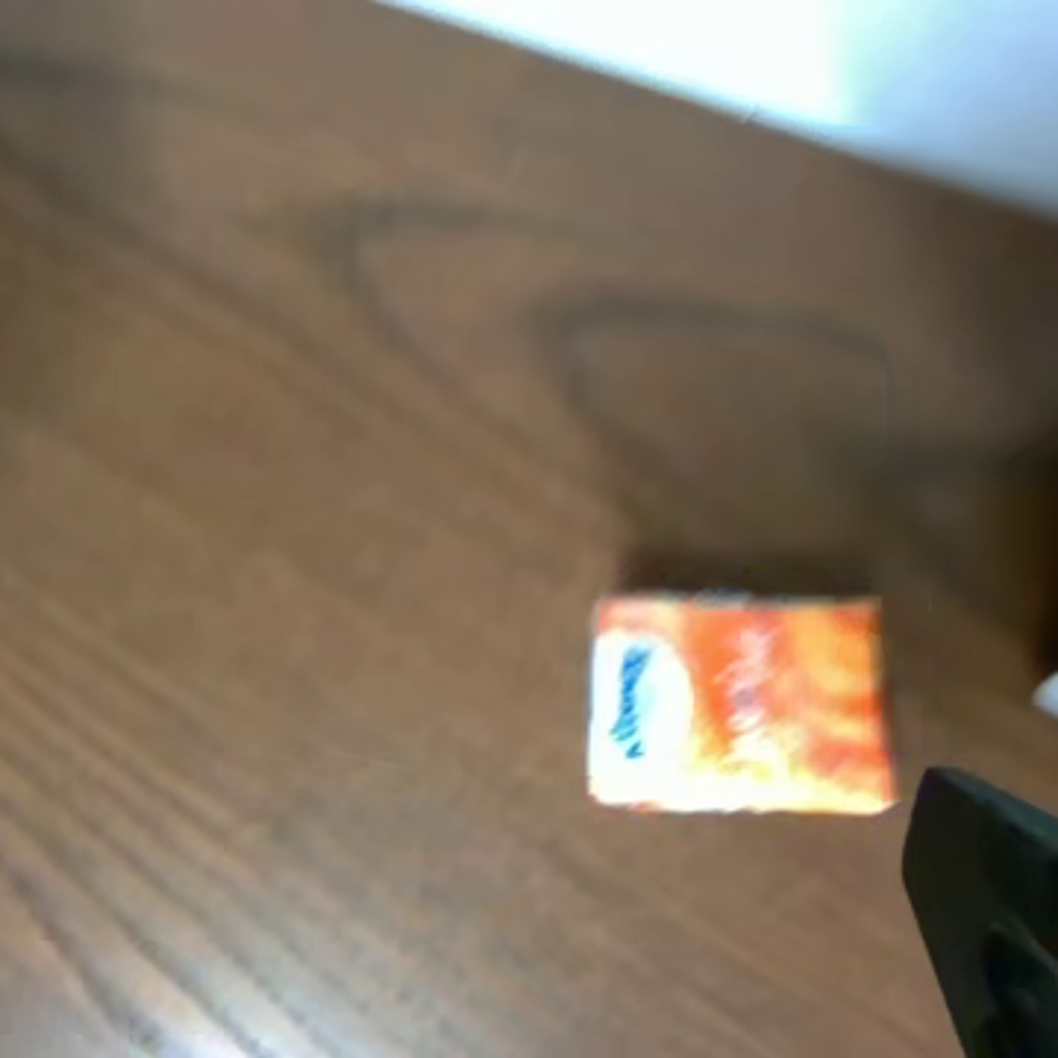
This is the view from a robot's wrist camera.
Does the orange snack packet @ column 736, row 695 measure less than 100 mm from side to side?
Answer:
Yes.
